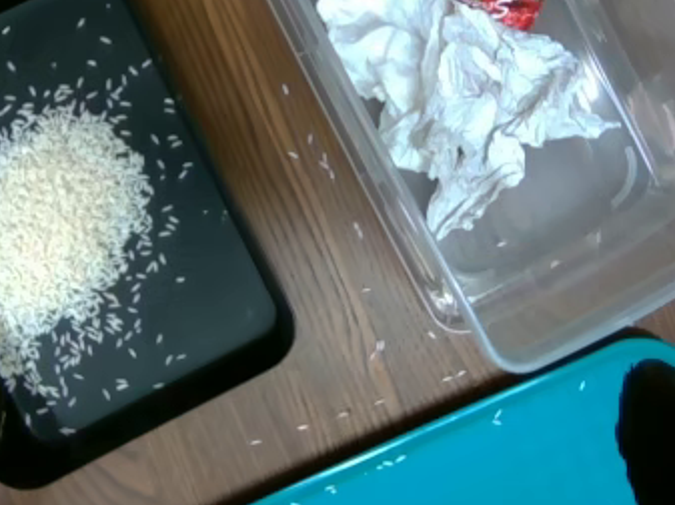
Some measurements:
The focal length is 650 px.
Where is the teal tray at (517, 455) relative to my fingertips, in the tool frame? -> Right 5.2 inches / down 11.1 inches / forward 8.6 inches.
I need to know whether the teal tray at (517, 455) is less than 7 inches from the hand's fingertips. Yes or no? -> No.
